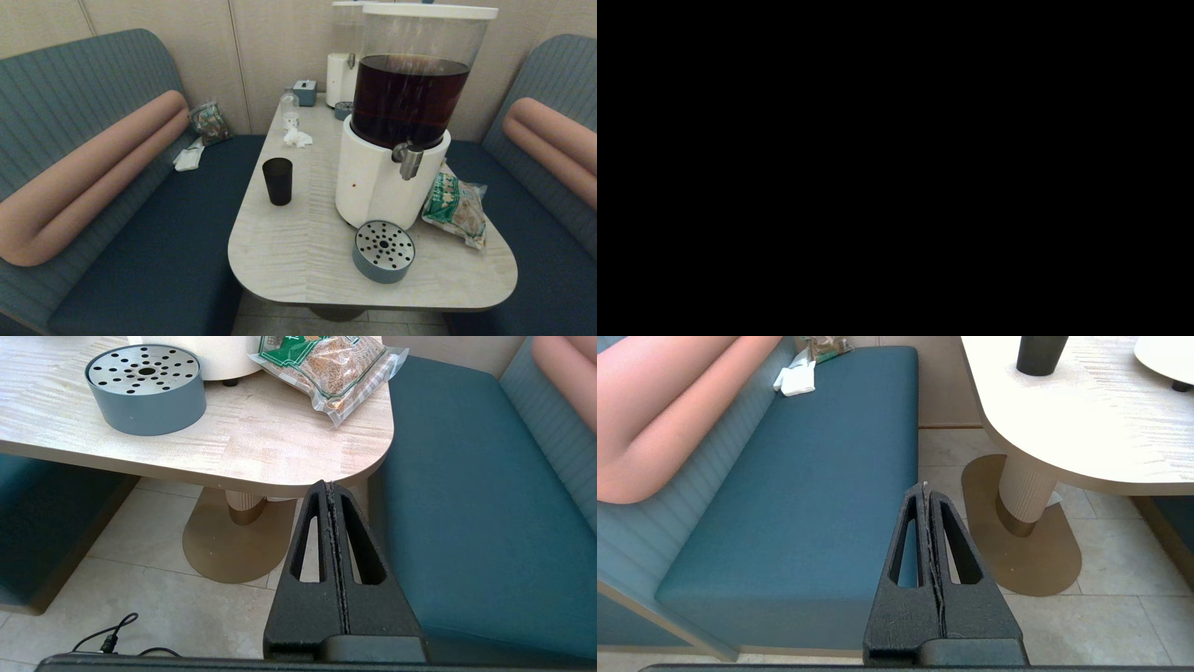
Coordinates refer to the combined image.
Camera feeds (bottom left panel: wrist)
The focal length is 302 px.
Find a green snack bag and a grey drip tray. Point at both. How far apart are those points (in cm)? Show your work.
Green snack bag: at (326, 363), depth ≈ 36.3 cm
Grey drip tray: at (145, 388), depth ≈ 30.6 cm
Offset across the image ≈ 19.7 cm
Depth offset = 36.3 - 30.6 = 5.7 cm
Distance = √(offset across the image² + depth offset²) = √(19.7² + 5.7²) = 20.5 cm
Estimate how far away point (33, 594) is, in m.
0.776
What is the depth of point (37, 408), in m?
0.365
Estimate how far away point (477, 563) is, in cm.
59.4
